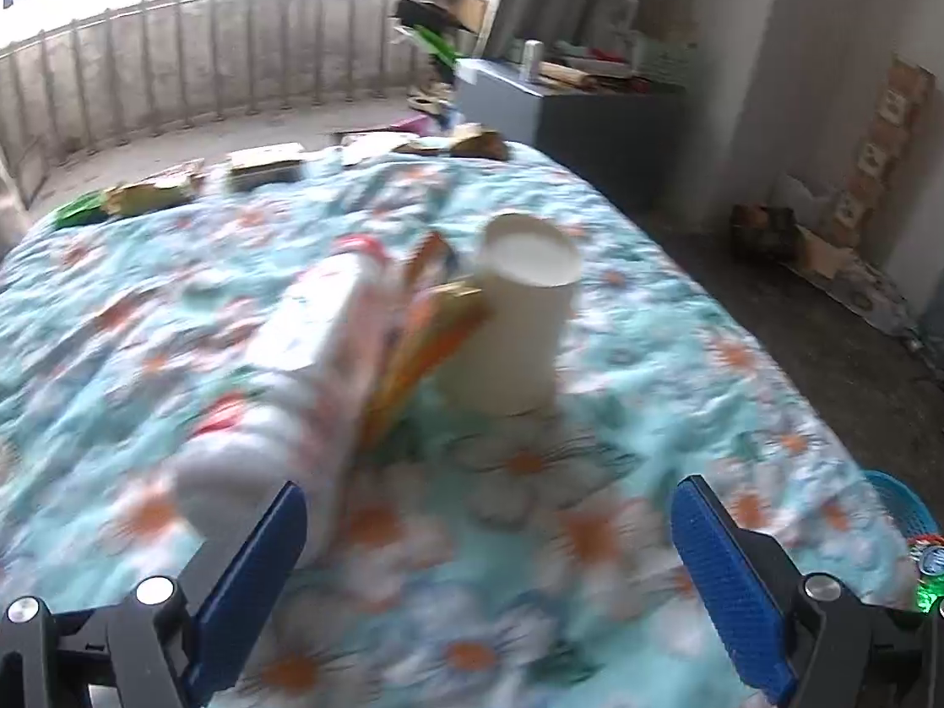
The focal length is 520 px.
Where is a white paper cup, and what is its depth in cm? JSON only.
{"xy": [528, 267], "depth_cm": 22.8}
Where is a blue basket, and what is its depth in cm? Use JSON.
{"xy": [903, 503], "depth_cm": 59.6}
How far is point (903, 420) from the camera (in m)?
1.03
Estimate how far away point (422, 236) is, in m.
0.38
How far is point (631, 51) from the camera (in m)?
1.26
